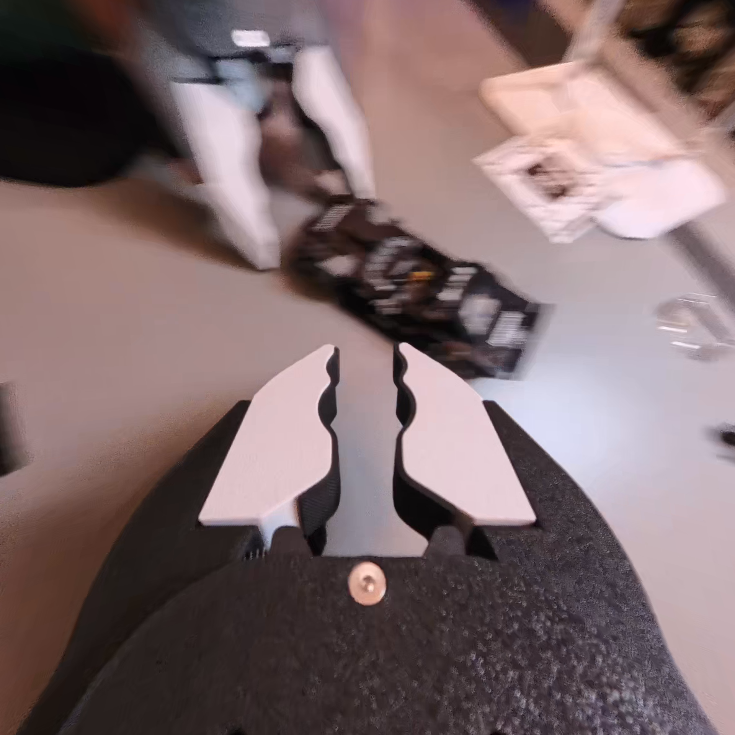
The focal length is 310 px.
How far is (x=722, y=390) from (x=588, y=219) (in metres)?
0.17

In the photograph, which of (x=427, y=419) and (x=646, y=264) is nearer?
(x=427, y=419)

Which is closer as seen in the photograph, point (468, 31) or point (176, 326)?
point (176, 326)

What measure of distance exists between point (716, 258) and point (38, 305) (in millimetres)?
538

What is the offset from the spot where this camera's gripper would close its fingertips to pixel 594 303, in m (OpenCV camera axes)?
(0.183, -0.043, 0.104)

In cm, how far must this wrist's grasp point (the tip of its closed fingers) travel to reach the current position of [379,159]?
21.1

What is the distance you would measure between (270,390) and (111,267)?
0.18m

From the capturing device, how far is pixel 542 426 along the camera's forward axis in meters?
0.20

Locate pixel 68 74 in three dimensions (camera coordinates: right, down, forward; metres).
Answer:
(-0.209, -0.205, 0.216)

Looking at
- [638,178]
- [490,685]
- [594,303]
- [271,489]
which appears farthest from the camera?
[638,178]

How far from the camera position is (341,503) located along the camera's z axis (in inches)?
6.74

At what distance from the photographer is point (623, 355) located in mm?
235

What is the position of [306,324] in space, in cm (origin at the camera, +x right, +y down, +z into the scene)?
(-4.0, -2.9, 20.4)

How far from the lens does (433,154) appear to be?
0.28 meters

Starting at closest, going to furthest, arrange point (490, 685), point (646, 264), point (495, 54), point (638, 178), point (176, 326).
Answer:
1. point (490, 685)
2. point (176, 326)
3. point (646, 264)
4. point (638, 178)
5. point (495, 54)

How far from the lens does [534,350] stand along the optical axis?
225 millimetres

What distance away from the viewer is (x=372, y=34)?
32.7cm

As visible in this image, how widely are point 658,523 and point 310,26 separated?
14.03 inches

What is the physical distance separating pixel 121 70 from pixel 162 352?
0.739 ft

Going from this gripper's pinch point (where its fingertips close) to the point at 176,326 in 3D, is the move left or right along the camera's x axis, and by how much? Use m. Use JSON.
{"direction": "left", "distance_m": 0.118}

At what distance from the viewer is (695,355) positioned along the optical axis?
0.24 m

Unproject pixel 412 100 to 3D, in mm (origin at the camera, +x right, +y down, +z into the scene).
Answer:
(44, -260, 301)

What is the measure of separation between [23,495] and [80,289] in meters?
0.12

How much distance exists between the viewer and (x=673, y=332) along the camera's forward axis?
250mm

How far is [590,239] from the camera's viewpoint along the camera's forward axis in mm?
273

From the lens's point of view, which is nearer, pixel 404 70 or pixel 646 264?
pixel 646 264

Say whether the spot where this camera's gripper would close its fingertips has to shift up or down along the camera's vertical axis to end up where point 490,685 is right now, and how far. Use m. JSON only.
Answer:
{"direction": "down", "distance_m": 0.049}
